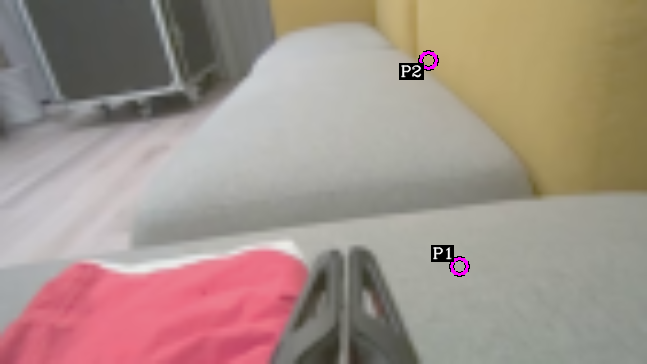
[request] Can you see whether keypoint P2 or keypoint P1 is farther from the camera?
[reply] Keypoint P2
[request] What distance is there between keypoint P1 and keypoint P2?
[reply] 109.5 centimetres
